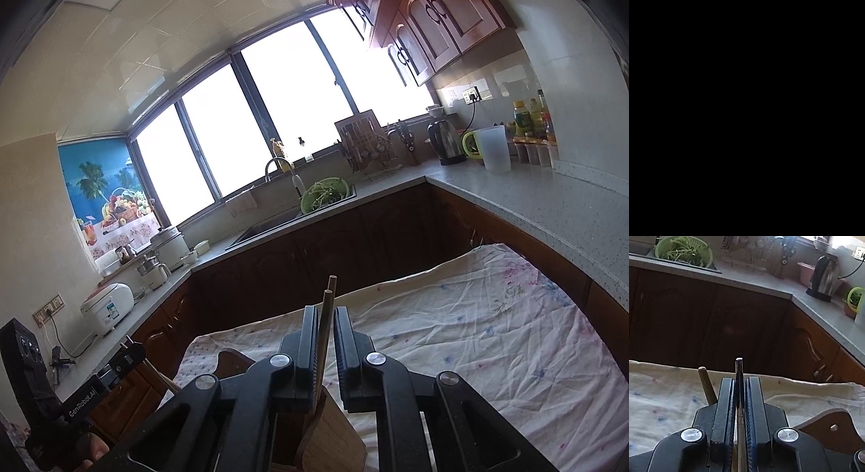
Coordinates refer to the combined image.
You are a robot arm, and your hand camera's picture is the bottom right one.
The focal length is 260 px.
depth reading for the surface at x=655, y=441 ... 32.8 centimeters.
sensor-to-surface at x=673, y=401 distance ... 40.8 centimeters.
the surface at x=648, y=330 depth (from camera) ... 115.5 centimeters.
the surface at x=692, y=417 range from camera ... 39.4 centimeters.
